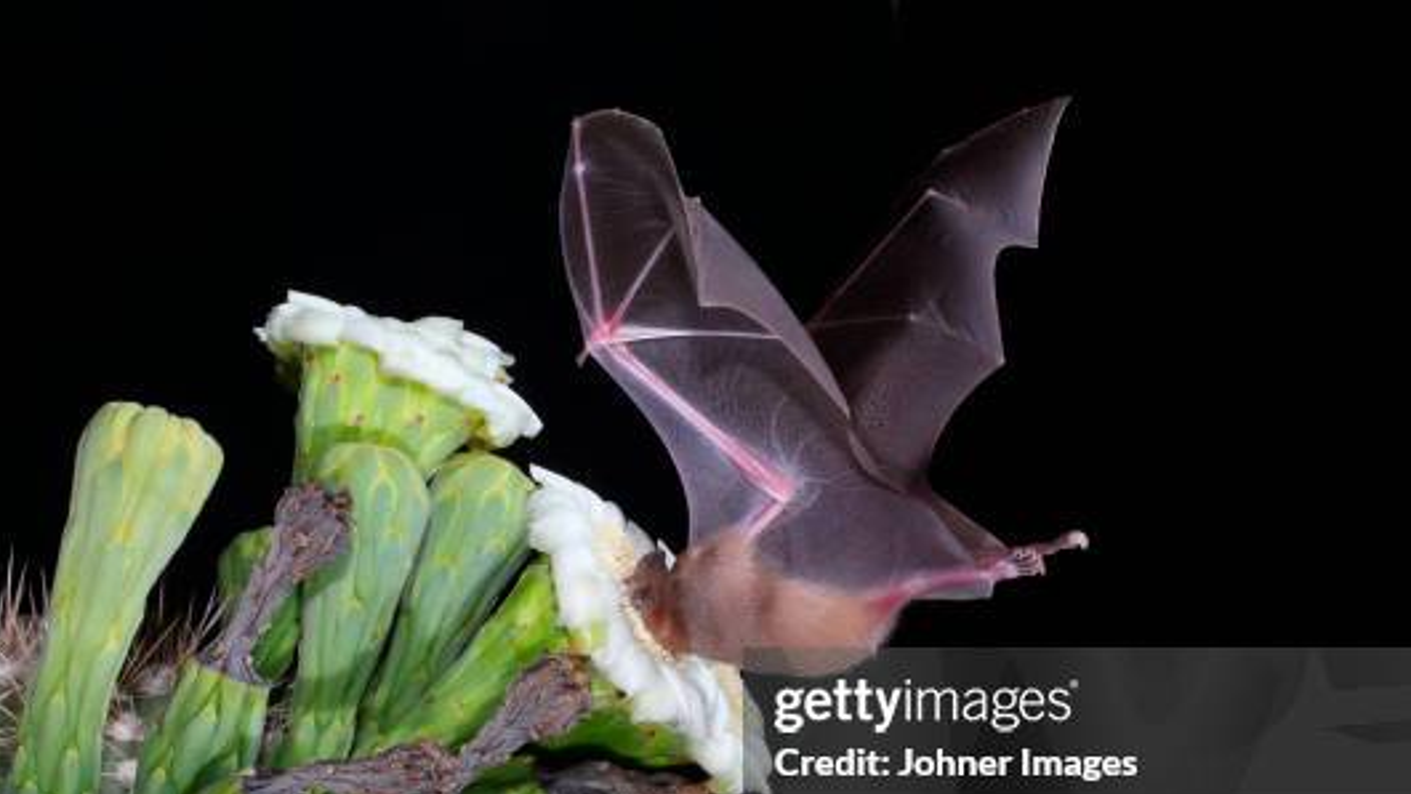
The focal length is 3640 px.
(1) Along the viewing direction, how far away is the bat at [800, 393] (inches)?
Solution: 35.7 in
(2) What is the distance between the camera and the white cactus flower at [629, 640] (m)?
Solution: 0.858 m
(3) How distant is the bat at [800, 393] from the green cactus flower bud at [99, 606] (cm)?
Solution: 18.4 cm
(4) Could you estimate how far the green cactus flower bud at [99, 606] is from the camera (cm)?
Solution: 85.1 cm
